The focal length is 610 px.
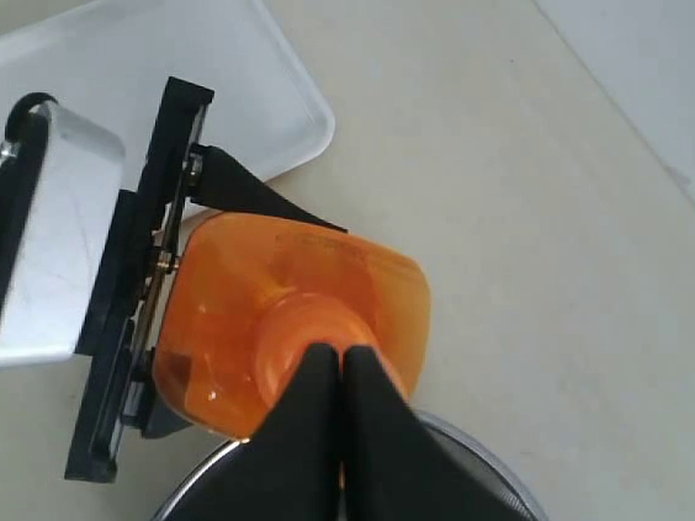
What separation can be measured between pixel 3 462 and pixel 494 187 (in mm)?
340

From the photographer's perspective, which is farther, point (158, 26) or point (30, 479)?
point (158, 26)

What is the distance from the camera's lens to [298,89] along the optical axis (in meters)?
0.428

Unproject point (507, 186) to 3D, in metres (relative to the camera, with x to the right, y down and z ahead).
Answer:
(0.108, -0.050, 0.411)

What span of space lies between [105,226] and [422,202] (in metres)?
0.250

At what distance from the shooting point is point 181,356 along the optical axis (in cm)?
21.0

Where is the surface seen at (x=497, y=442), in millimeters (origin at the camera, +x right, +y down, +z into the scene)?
(87, 106, 361)

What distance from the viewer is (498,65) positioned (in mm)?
441

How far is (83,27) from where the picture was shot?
0.435 metres

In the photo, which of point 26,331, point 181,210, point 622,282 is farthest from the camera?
point 622,282

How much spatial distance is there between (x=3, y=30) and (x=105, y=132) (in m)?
0.314

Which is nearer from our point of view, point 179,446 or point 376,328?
point 376,328

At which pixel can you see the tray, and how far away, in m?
(233, 83), 0.427 m

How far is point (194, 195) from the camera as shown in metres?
0.248

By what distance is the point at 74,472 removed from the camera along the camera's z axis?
25.6 cm

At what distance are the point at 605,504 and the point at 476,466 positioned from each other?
10.7 centimetres

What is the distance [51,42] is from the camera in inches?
16.93

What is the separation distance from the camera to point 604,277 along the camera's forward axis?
0.393 meters
